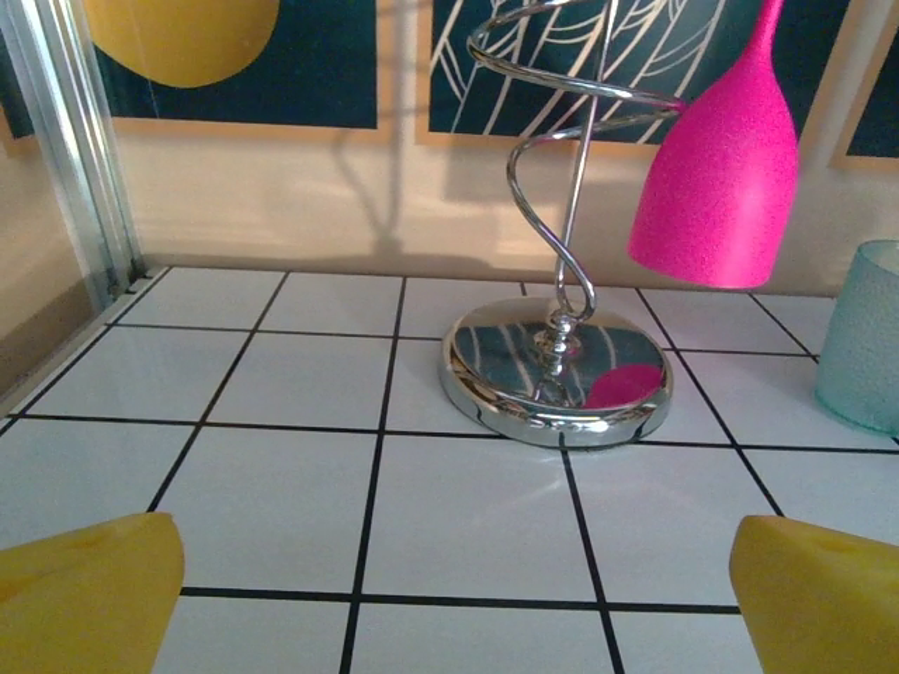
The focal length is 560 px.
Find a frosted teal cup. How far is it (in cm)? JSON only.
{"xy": [857, 386], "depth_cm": 31.7}
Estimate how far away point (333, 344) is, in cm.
38.3
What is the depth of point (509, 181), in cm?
30.6
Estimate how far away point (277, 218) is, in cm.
48.3
